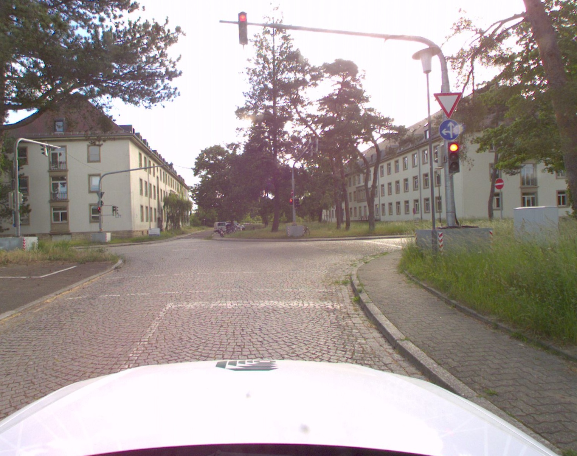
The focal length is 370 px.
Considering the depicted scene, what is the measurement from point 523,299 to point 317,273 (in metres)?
6.45

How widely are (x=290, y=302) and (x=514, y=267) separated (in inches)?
138

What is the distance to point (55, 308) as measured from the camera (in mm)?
6794

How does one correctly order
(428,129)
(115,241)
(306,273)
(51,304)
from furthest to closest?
1. (115,241)
2. (306,273)
3. (428,129)
4. (51,304)

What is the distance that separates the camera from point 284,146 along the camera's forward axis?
37324mm

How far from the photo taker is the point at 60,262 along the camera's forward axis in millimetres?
13690

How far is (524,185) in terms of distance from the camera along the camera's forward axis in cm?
4875

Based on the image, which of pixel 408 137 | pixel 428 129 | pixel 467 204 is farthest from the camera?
pixel 467 204

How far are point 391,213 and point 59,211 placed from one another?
52281 millimetres

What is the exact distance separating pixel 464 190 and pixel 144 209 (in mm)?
40547

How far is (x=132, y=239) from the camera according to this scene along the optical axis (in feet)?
126

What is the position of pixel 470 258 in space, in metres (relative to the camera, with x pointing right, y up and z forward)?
(3.51, -0.58, 7.77)

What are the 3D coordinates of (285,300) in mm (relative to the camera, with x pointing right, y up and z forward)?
(-97, -1400, 7332)

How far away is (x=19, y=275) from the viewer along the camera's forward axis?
35.6 feet

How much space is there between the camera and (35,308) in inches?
277

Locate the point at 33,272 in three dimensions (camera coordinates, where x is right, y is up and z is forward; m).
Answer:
(-8.85, -1.50, 11.67)

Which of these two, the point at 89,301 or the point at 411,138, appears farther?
the point at 411,138

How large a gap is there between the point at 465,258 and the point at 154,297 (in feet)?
20.8

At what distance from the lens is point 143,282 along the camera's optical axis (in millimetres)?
9598

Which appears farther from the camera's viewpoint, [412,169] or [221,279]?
[412,169]

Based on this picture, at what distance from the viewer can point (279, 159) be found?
38.6 m

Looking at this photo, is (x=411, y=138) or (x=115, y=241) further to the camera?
(x=115, y=241)

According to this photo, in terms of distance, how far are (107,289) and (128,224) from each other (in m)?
35.1
